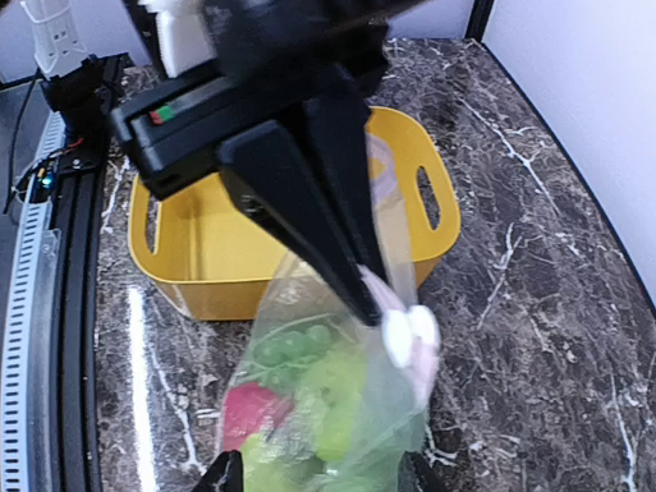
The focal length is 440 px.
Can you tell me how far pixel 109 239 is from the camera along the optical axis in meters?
0.501

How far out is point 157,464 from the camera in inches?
14.47

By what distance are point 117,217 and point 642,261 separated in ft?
2.419

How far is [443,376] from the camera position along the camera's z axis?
17.25 inches

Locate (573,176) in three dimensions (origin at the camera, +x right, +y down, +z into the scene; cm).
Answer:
(38.8, -10.9, 61.4)

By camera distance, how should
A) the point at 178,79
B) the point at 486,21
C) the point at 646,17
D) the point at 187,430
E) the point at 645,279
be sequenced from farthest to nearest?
the point at 486,21
the point at 645,279
the point at 646,17
the point at 187,430
the point at 178,79

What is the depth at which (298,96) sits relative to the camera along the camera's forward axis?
128mm

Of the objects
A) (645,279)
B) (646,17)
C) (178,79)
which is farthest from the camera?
(645,279)

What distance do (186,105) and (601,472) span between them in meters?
0.524

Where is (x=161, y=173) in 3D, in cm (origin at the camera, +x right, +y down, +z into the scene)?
(-4.9, -2.1, 12.1)

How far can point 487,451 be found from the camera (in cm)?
39.5

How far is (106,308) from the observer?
0.451m

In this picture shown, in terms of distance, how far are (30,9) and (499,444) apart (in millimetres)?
703

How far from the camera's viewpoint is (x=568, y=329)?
0.475m

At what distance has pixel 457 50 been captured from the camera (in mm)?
782

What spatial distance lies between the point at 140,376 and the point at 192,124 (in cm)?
37.3

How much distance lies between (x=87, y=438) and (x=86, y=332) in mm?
120

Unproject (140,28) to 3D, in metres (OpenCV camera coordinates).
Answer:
(-0.076, -0.089, 0.153)

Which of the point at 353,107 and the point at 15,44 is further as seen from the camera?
the point at 15,44

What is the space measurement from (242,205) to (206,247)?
0.346 metres

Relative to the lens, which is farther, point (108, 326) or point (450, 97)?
point (450, 97)

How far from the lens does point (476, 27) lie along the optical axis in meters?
0.828
